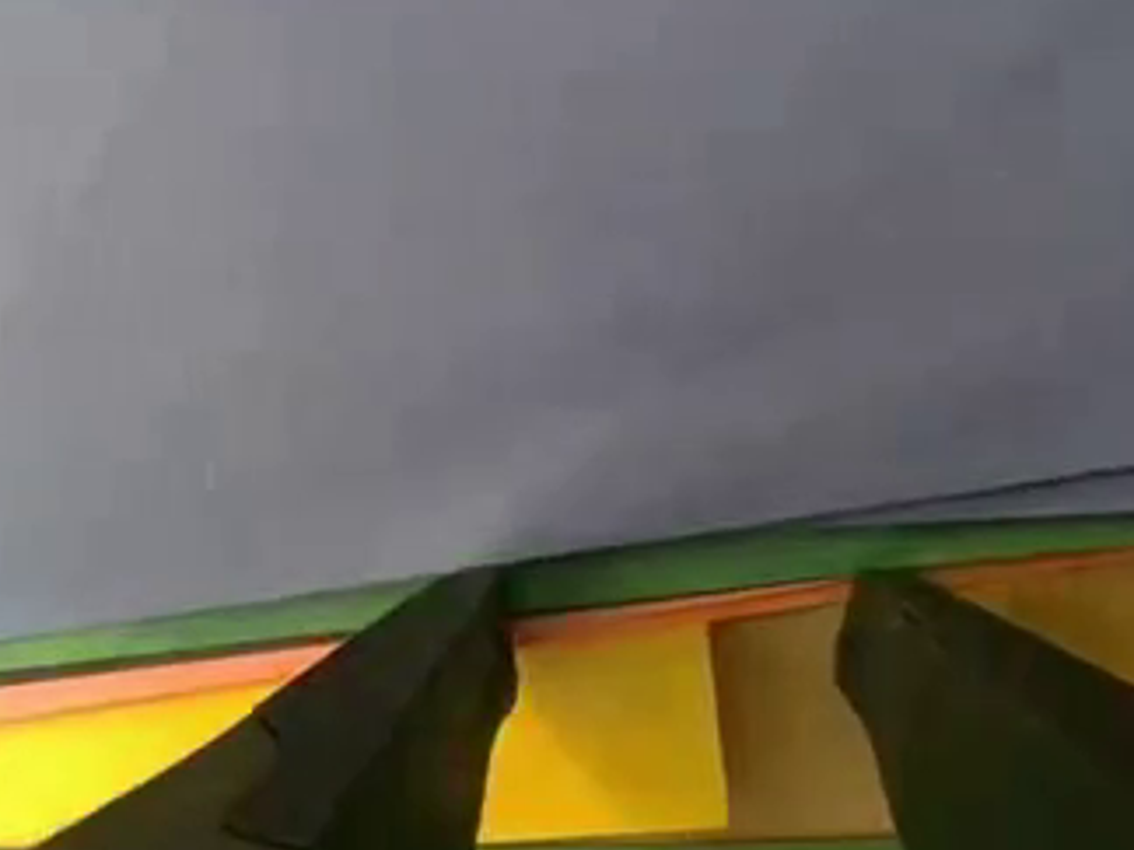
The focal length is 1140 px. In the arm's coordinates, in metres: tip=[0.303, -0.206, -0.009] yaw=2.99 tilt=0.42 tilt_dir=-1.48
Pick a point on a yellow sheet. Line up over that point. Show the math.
Yellow sheet: pixel (610, 746)
Spot straight below the gripper: (673, 625)
Gap right in the picture ≈ -0.005 m
Gap up in the picture ≈ -0.012 m
Picture right, in the arm's axes = (cos(yaw), sin(yaw)) = (cos(2.99), sin(2.99)) = (-0.989, 0.151)
Picture up, in the arm's axes = (-sin(yaw), cos(yaw)) = (-0.151, -0.989)
Move = gap right × picture right + gap up × picture up = -0.005 × (-0.989, 0.151) + (-0.012) × (-0.151, -0.989) = (0.007, 0.011) m
Goal = tip + move = (0.303, -0.206) + (0.007, 0.011) = (0.310, -0.195) m
Length of the move = √(0.007² + 0.011²) = 0.013 m
Lined up before moving (within 0.02 m)? 0.013 < 0.02, so yes
